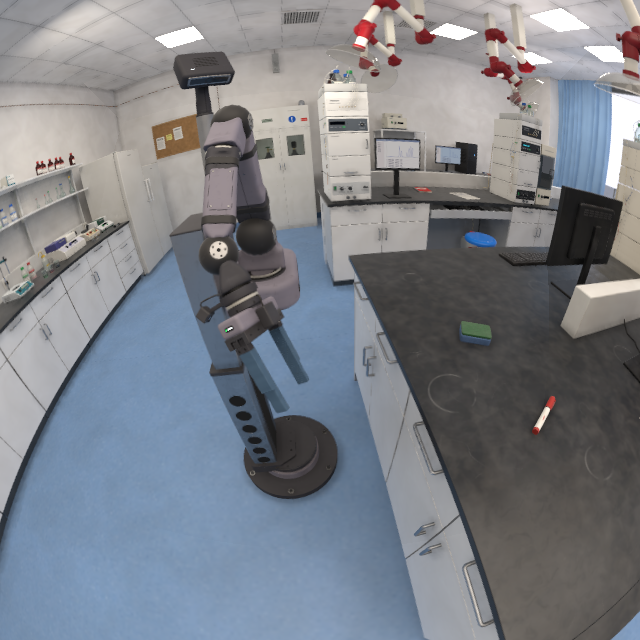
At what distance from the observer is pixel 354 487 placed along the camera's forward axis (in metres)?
1.22

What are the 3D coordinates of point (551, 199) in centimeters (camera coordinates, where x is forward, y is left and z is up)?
(287.5, -316.9, 165.0)

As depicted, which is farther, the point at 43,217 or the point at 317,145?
the point at 317,145

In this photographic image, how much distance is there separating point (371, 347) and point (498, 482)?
0.78 meters

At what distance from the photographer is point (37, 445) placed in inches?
50.85

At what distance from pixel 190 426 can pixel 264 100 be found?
14.808ft

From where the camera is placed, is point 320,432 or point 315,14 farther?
point 315,14

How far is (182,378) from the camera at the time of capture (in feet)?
6.18

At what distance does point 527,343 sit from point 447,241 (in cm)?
273.5

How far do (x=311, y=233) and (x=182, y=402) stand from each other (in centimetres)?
312.5

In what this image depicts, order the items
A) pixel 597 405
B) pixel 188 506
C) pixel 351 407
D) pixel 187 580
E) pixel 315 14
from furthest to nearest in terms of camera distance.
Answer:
pixel 315 14, pixel 351 407, pixel 188 506, pixel 187 580, pixel 597 405

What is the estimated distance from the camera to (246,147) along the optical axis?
0.53m

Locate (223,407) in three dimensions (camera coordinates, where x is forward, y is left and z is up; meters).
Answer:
(1.669, 0.591, -0.536)

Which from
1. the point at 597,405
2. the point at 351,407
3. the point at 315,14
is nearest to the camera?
the point at 597,405

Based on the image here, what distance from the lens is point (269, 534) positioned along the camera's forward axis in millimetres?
1041

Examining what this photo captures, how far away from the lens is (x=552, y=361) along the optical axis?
0.68m

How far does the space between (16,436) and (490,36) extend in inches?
184.50

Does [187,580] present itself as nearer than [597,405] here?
No

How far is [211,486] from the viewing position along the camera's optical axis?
123.8 cm

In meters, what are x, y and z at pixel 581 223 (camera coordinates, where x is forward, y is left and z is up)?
(0.775, -1.025, 0.378)

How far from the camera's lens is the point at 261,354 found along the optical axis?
205.4cm

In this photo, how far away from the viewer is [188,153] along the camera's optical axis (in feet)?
12.74

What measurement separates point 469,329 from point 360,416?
95.7 centimetres
